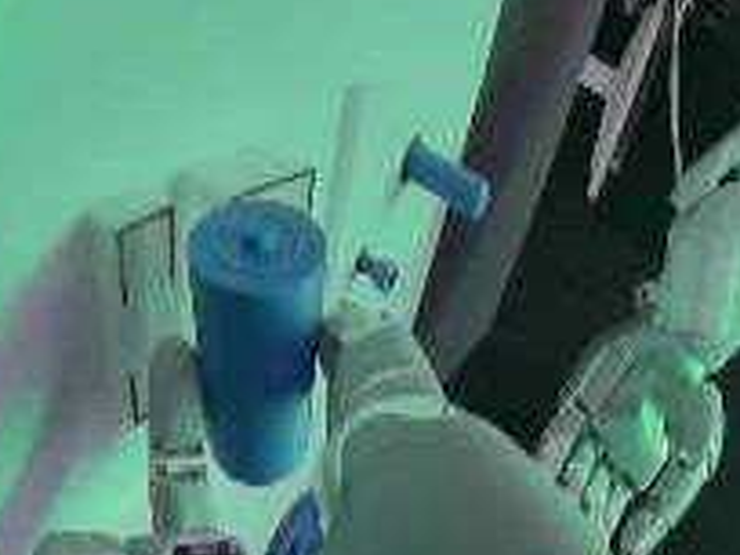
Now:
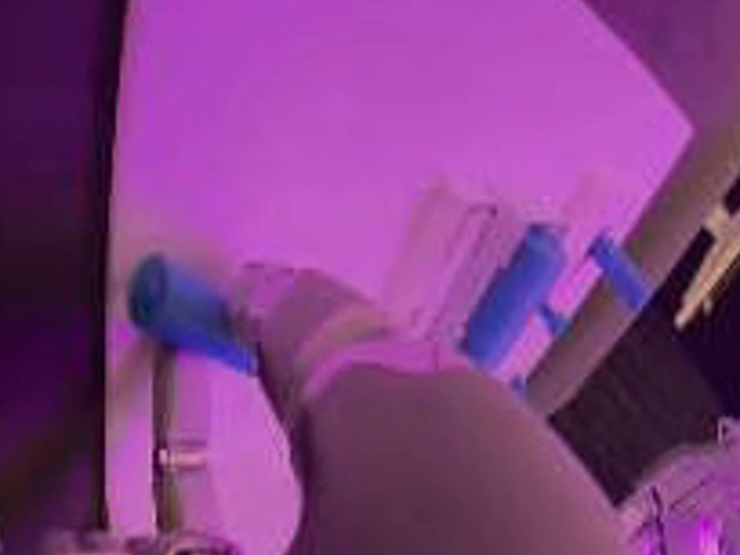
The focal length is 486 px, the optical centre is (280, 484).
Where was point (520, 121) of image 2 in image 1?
[178, 78]
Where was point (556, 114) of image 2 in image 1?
[243, 39]
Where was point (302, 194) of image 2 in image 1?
out of view
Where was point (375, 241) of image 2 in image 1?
[23, 336]
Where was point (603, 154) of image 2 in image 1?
[366, 53]
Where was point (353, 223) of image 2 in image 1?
out of view
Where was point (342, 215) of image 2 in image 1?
out of view
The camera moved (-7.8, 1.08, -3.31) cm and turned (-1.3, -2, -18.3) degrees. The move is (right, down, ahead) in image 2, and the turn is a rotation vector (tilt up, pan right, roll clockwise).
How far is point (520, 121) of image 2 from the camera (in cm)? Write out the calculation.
Same point in image 1: (178, 78)
Lens distortion: too large to triangulate
Estimated depth ~ 14.0 cm
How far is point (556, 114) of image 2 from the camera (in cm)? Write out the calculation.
Same point in image 1: (243, 39)
Lens distortion: too large to triangulate
Estimated depth ~ 14.6 cm
